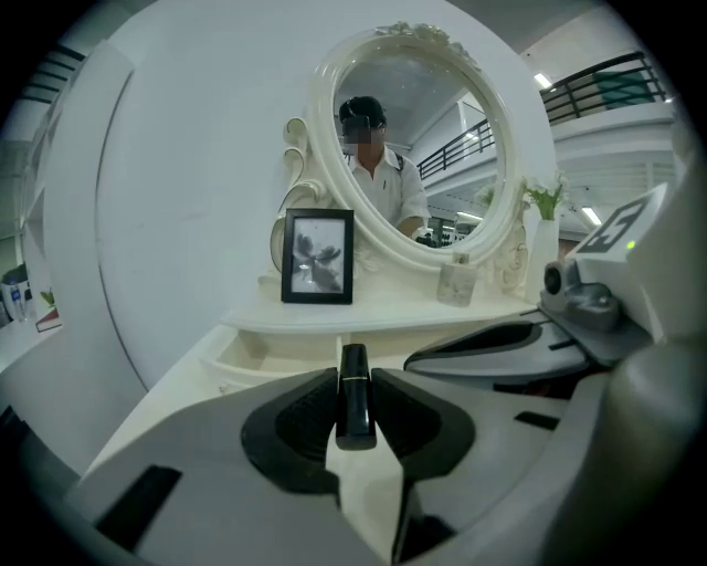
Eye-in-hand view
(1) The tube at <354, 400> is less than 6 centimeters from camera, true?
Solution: No
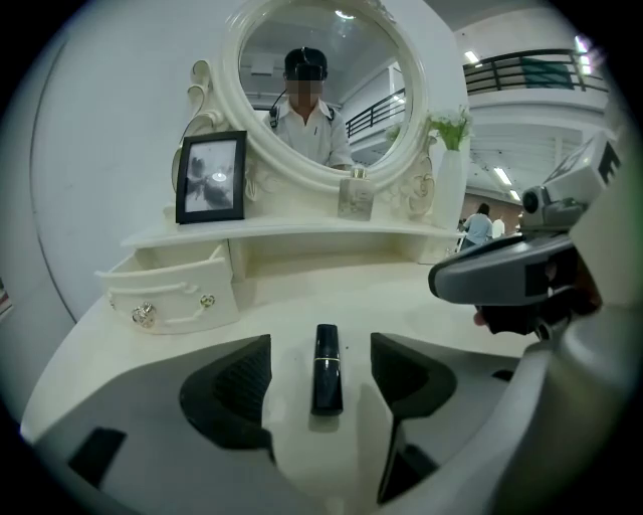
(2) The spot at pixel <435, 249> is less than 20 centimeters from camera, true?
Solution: No
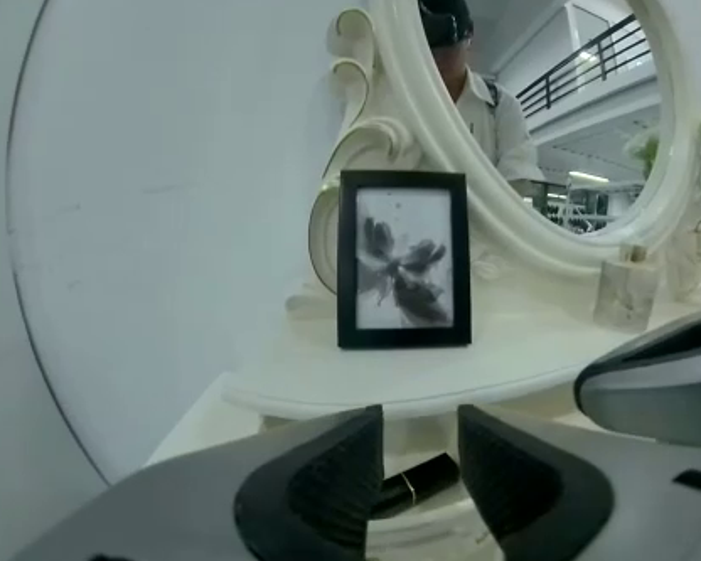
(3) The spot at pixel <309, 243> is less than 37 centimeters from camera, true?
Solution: Yes
